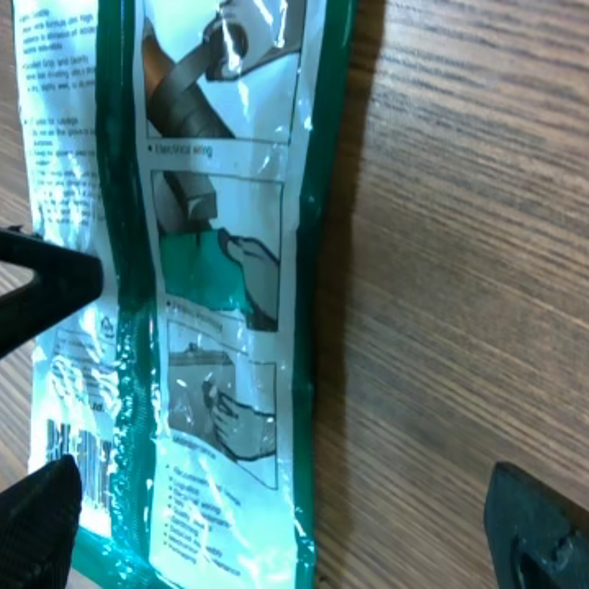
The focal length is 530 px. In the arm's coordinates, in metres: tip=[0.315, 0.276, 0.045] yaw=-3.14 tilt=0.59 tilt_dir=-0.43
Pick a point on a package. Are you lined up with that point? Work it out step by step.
Package: pixel (180, 90)
Where the gripper would land: (393, 387)
Offset right in the image ≈ -0.060 m
Offset up in the image ≈ 0.080 m
Image right, in the arm's axes = (cos(yaw), sin(yaw)) = (cos(-3.14), sin(-3.14)) = (-1.000, -0.002)
Image up, in the arm's axes = (-sin(yaw), cos(yaw)) = (0.002, -1.000)
Move = offset right × image right + offset up × image up = -0.060 × (-1.000, -0.002) + 0.080 × (0.002, -1.000) = (0.060, -0.080) m
New position = tip + move = (0.315, 0.276) + (0.060, -0.080) = (0.375, 0.196) m
Length of the move = √(0.060² + (-0.080)²) = 0.100 m
Lined up (within 0.02 m)? 0.100 ≥ 0.02, so no
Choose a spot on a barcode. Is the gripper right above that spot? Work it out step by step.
Barcode: pixel (89, 457)
Where the gripper would land: (393, 387)
Offset right in the image ≈ -0.119 m
Offset up in the image ≈ -0.051 m
Image right, in the arm's axes = (cos(yaw), sin(yaw)) = (cos(-3.14), sin(-3.14)) = (-1.000, -0.002)
Image up, in the arm's axes = (-sin(yaw), cos(yaw)) = (0.002, -1.000)
Move = offset right × image right + offset up × image up = -0.119 × (-1.000, -0.002) + (-0.051) × (0.002, -1.000) = (0.119, 0.051) m
New position = tip + move = (0.315, 0.276) + (0.119, 0.051) = (0.434, 0.327) m
Length of the move = √(0.119² + 0.051²) = 0.129 m
Lined up (within 0.02 m)? 0.129 ≥ 0.02, so no
